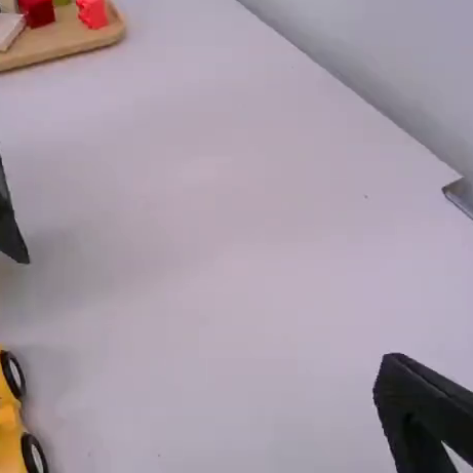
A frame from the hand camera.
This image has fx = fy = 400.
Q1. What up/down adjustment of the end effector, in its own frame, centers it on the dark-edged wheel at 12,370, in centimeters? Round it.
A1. 9 cm down

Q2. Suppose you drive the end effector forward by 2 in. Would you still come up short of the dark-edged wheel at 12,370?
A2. yes

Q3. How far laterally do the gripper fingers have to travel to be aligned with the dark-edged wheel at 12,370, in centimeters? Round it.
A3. 9 cm left

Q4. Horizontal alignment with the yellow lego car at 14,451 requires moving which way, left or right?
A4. left

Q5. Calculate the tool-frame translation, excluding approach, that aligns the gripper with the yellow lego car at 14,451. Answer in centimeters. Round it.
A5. 8 cm left, 10 cm down

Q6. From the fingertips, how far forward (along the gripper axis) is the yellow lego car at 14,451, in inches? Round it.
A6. approx. 2 in

